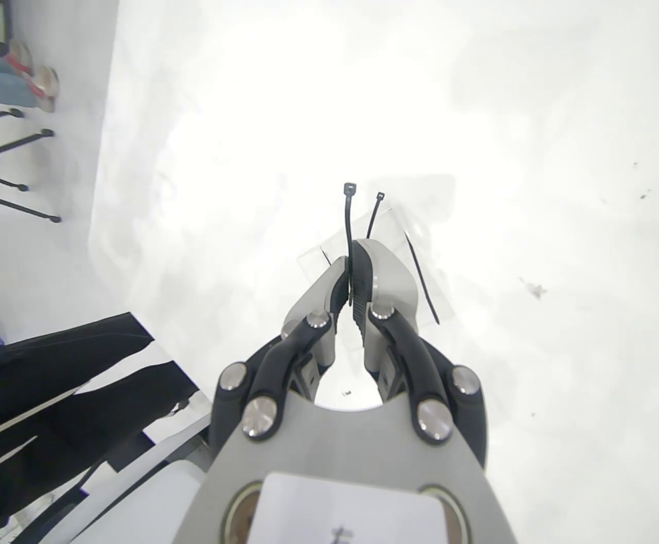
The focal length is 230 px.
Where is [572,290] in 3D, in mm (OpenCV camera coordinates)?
(156, 25, 160)

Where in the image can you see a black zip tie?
[348, 221]

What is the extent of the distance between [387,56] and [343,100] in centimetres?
4.4

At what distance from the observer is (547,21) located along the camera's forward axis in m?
0.138

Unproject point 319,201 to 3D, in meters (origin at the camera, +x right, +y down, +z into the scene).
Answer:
(-0.028, -0.050, 0.217)

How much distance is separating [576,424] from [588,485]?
0.183 ft

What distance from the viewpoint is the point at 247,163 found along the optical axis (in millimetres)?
238

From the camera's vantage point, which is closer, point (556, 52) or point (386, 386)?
point (386, 386)

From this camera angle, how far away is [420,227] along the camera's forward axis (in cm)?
18.9

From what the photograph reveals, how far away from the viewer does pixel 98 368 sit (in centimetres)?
65.5

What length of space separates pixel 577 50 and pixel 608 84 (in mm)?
27

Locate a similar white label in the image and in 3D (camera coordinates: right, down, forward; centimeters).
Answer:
(354, 509), at (0.1, 4.9, 4.4)

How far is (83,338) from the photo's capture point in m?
0.641

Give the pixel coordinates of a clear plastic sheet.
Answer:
(411, 232)

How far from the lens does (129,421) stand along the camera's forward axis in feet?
2.199

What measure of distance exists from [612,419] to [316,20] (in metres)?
0.381

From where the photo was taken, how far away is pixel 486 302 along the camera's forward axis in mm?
182

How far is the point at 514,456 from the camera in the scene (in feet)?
0.647

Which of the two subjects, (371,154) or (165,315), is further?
(165,315)

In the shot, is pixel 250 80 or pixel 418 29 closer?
pixel 418 29
